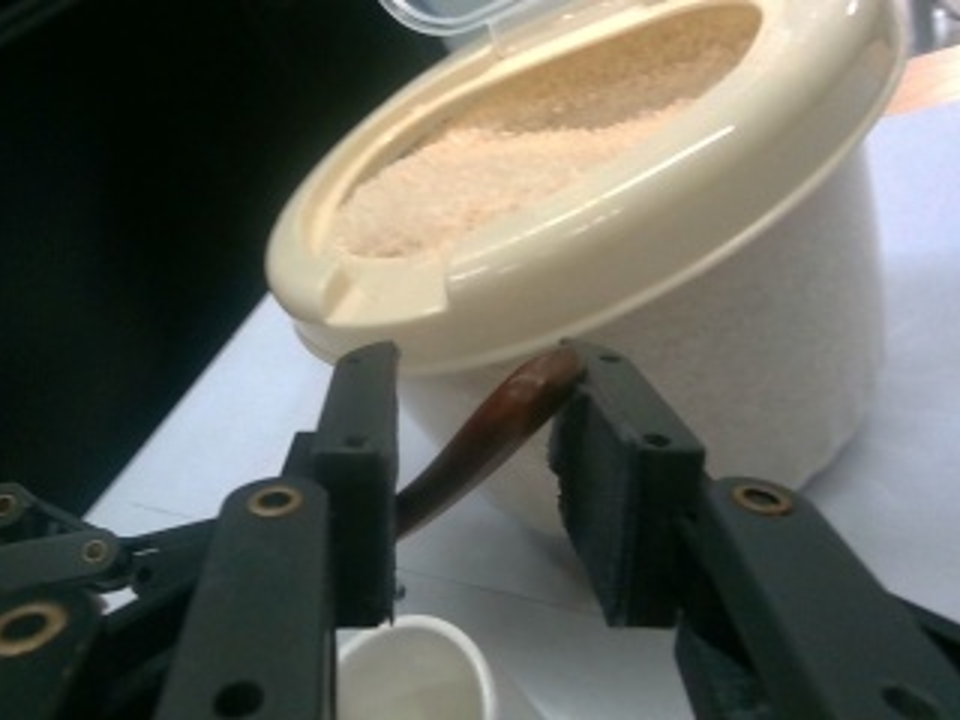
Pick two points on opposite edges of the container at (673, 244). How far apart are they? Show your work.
Physical size ≈ 18.9 cm
Edge pixels: (290, 203), (873, 245)
Size in pixels = √((873 - 290)² + (245 - 203)²) = 585 px
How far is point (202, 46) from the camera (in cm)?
129.1
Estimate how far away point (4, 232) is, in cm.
100.3
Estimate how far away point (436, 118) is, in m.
0.27
